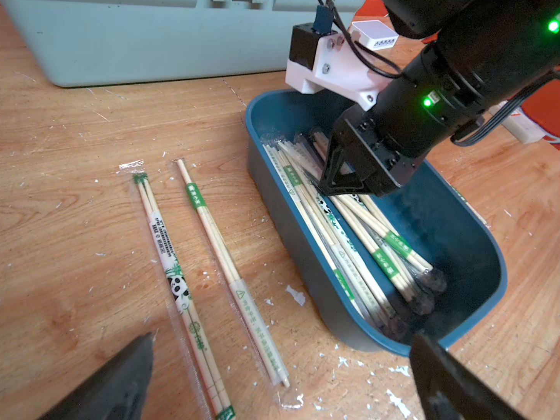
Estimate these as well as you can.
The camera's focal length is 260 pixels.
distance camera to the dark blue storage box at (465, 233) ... 242mm
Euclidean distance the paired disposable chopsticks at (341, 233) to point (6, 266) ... 265mm
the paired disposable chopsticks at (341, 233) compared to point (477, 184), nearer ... the paired disposable chopsticks at (341, 233)
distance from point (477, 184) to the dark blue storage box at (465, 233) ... 179mm
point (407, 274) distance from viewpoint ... 250mm
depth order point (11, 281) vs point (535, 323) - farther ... point (535, 323)
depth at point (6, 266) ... 182mm
